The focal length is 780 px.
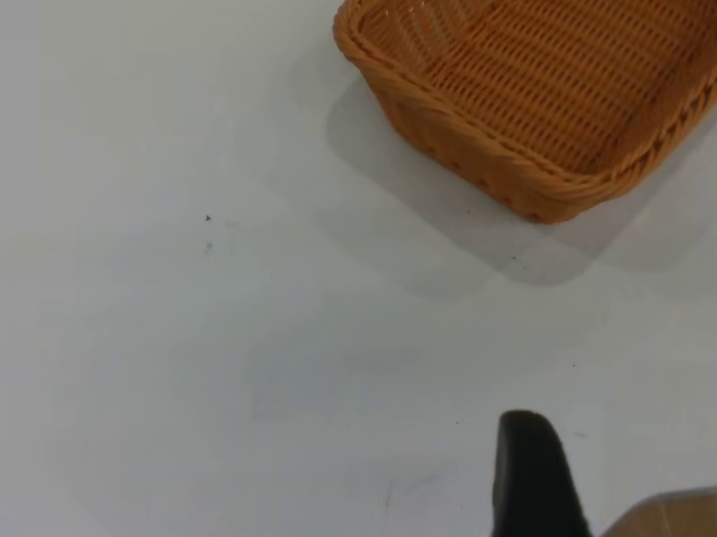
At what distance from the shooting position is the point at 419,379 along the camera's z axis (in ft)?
1.455

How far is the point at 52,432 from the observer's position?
0.441 m

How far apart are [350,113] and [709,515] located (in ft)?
1.070

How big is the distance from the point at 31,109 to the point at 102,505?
28.0 centimetres

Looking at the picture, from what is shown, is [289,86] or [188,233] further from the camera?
[289,86]

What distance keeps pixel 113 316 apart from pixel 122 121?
0.477 feet

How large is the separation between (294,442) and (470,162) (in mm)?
189

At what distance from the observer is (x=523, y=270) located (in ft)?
1.551

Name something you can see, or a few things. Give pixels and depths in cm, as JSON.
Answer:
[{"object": "table", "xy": [150, 396], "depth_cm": 44.8}]

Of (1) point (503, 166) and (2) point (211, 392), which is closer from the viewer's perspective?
(1) point (503, 166)

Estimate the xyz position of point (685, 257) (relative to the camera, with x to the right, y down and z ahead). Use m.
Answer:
(0.196, -0.006, 0.471)

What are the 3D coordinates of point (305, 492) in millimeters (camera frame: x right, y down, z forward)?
(-28, 120, 418)

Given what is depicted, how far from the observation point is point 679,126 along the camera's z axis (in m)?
0.405

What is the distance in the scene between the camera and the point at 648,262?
471 mm

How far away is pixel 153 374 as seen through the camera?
454mm

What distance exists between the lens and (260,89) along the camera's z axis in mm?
548

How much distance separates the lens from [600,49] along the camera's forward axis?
529mm

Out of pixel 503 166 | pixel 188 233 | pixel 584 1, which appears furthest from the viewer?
pixel 584 1
